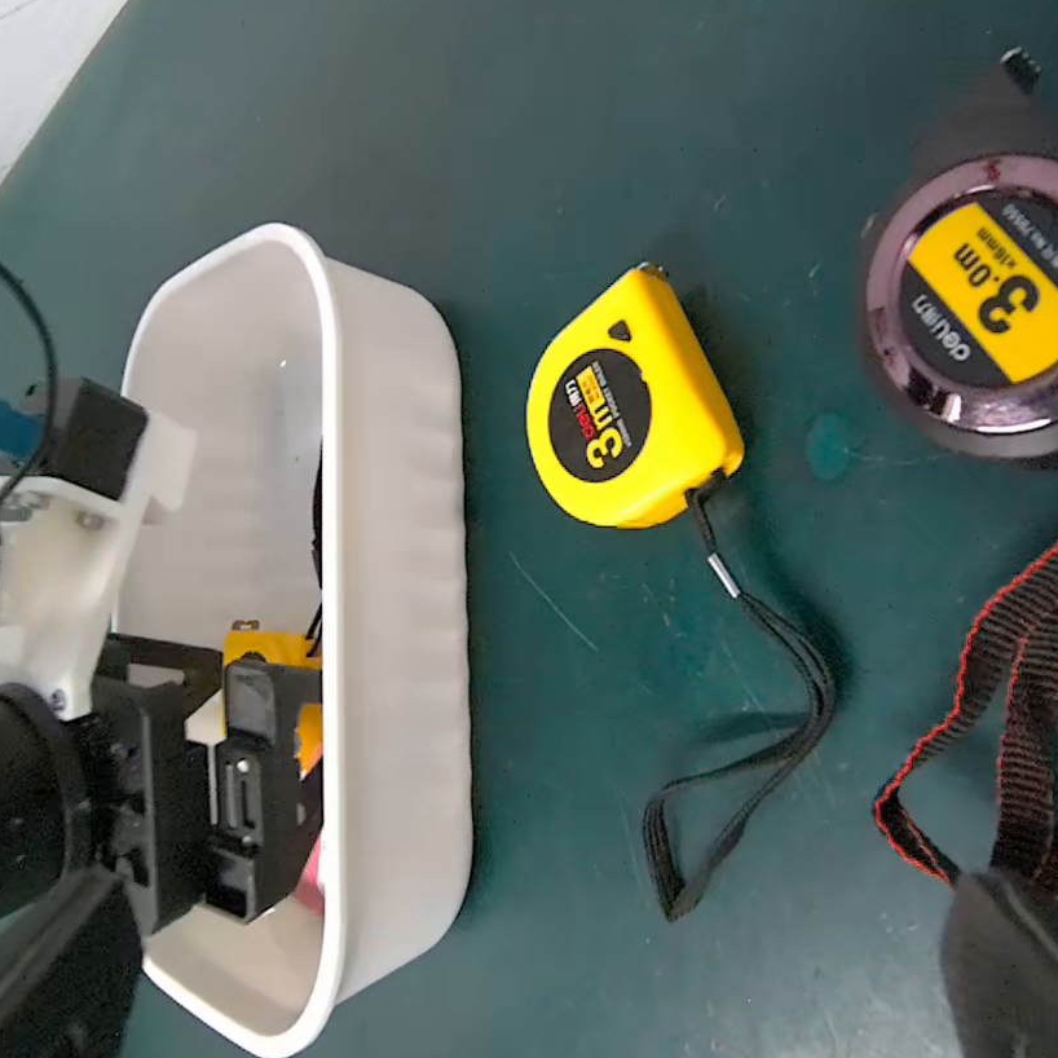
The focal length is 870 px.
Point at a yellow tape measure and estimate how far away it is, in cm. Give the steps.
Position in the image: (635, 433)
Endpoints: (574, 318), (672, 518)
Size in pixels = sqrt((672 - 574)^2 + (518 - 318)^2) = 223 px
Physical size ≈ 5.9 cm
Distance = focal length * physical size / size in pixels = 870 * 5.9 / 223 = 23.0 cm
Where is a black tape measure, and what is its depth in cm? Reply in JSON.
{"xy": [1049, 314], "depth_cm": 15.6}
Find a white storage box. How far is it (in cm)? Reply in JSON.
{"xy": [299, 357], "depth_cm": 40.1}
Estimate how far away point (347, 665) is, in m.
0.26
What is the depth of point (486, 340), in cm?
31.4
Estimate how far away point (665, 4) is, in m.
0.27
